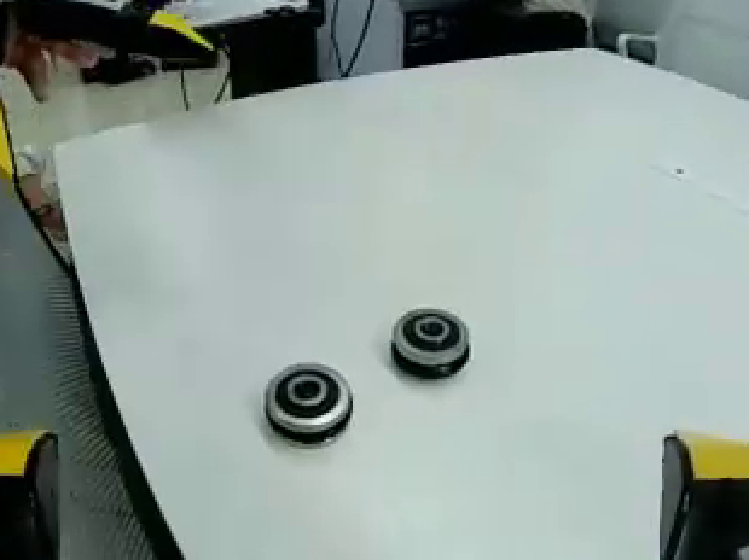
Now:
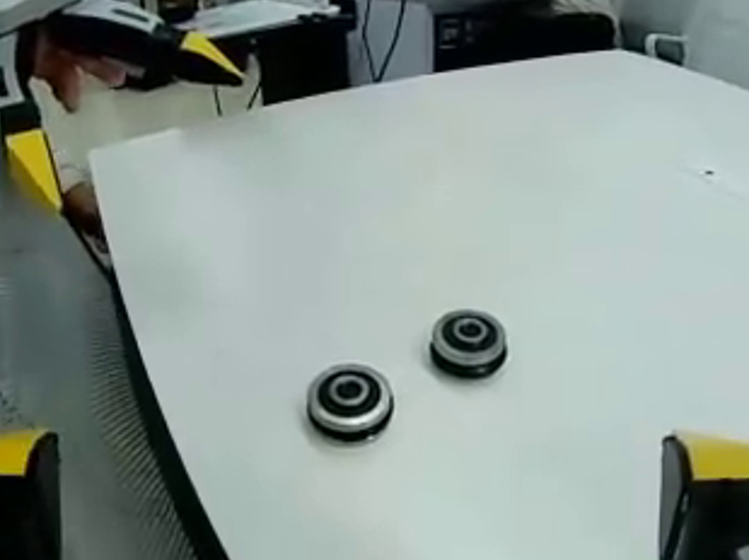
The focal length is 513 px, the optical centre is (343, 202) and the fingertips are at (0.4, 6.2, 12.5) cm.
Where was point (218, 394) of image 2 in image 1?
[176, 391]
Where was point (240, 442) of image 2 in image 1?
[197, 441]
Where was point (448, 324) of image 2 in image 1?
[409, 323]
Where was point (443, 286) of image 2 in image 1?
[406, 282]
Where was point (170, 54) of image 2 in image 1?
[139, 31]
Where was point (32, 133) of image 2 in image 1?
out of view
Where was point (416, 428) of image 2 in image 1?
[377, 428]
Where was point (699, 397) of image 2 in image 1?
[676, 394]
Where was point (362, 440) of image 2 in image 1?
[320, 442]
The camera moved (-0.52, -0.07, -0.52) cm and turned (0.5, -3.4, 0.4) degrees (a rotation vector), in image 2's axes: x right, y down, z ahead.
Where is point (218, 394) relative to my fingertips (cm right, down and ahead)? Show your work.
In image 1: (176, 391)
Lens distortion: too large to triangulate
Depth ≈ 26.4 cm
Right of the camera ≈ -6.9 cm
Down from the camera ≈ 10.6 cm
From the fingertips = (right, down, depth) − fingertips = (-6.9, 10.6, 26.4) − (0.4, 6.2, 12.5) = (-7.3, 4.4, 13.9) cm
Between the fingers? no
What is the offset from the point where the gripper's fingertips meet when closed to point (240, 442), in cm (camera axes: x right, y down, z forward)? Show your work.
In image 1: (197, 441)
Lens distortion: too large to triangulate
Depth ≈ 23.5 cm
Right of the camera ≈ -5.2 cm
Down from the camera ≈ 12.1 cm
From the fingertips = (right, down, depth) − fingertips = (-5.2, 12.1, 23.5) − (0.4, 6.2, 12.5) = (-5.6, 5.9, 11.0) cm
Between the fingers? no
